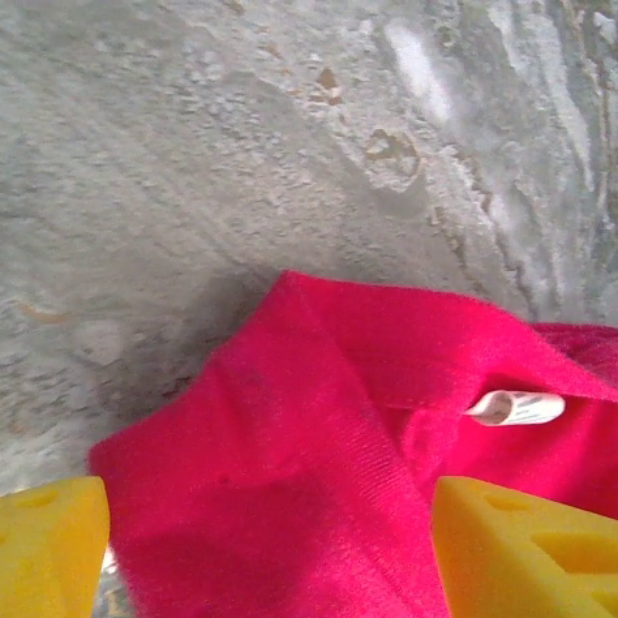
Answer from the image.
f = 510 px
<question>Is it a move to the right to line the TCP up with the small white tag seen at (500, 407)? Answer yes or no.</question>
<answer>yes</answer>
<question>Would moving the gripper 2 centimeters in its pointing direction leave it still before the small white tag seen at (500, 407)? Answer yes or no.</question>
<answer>yes</answer>
